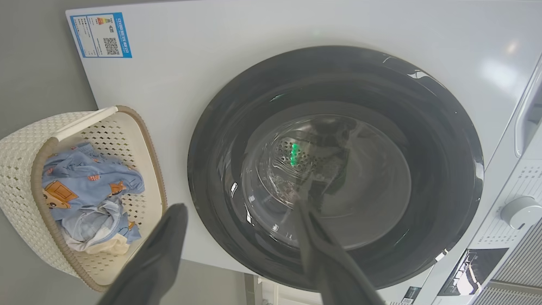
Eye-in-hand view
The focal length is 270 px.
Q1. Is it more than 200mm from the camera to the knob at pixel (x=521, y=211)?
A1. yes

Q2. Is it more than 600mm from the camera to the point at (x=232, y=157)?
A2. no

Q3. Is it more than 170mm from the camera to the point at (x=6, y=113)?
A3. yes

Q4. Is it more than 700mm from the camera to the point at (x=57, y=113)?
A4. no

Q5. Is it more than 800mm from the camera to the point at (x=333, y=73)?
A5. no

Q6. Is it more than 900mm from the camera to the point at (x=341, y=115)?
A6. no

